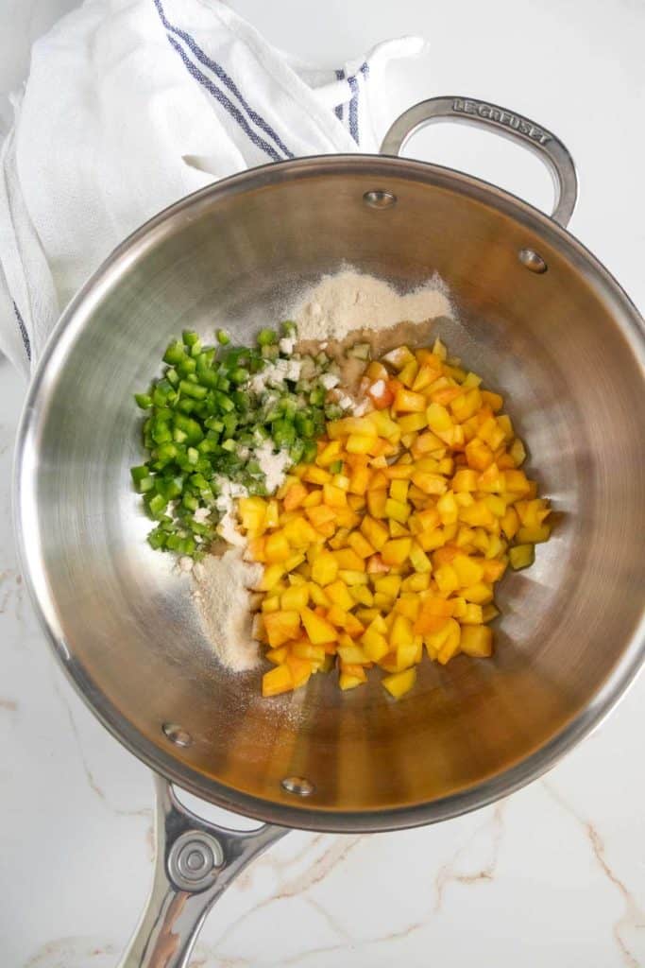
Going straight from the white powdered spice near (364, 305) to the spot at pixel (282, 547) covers 4.5 inches.
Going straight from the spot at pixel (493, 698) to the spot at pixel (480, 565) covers 2.2 inches.
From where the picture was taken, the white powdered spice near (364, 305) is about 22.1 inches away.
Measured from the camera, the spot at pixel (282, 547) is 21.5 inches away.
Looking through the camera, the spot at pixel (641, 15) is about 23.2 inches away.
